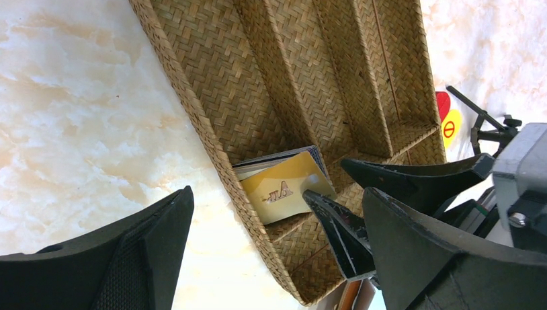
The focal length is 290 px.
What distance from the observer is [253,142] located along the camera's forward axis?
313 mm

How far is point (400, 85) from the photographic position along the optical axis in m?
0.376

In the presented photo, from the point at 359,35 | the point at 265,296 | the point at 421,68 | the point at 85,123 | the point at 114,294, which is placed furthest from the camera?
the point at 265,296

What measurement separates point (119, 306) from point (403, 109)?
395mm

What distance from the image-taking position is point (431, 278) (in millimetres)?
82

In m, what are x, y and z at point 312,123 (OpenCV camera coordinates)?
(0.046, -0.037, 0.342)

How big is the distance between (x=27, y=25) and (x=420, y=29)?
1.160ft

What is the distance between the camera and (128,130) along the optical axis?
0.845ft

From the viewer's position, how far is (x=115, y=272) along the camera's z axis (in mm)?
79

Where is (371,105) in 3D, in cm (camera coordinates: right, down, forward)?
(10.6, -5.3, 31.3)

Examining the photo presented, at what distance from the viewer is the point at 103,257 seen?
2.87 inches

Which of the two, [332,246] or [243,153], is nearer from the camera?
[332,246]

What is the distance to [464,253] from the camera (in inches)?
2.70

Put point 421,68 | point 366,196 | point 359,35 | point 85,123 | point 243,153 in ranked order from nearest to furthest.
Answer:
point 366,196 < point 85,123 < point 359,35 < point 243,153 < point 421,68

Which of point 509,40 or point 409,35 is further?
point 509,40

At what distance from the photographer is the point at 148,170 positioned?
0.272 meters

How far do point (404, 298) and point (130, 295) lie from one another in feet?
0.293

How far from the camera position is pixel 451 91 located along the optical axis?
43.9 cm

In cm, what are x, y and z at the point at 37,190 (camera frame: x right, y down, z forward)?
(-19.3, 2.9, 23.7)

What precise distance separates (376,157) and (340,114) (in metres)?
0.067

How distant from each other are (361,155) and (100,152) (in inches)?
11.15

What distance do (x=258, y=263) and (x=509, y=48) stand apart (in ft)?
1.797
